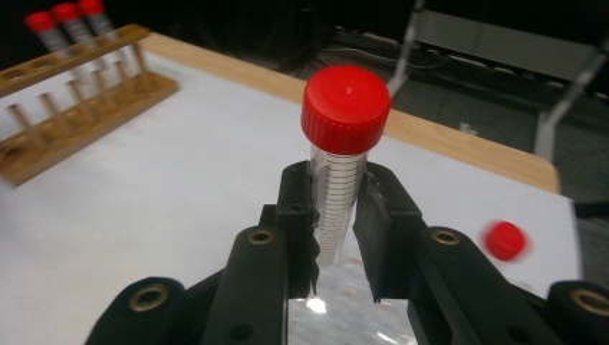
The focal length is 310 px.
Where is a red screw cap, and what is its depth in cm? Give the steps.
Location: (504, 237)
Opposite edges: (491, 253), (518, 227)
Size in pixels = √((518 − 491)² + (253 − 227)²) = 37 px
True size ≈ 2.1 cm
Depth = focal length × true size ÷ size in pixels = 310 × 2.1 ÷ 37 = 17.6 cm
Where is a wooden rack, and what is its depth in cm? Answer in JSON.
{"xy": [49, 140], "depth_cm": 36.5}
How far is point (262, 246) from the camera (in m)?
0.07
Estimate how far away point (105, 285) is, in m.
0.27
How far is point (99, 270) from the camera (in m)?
0.28
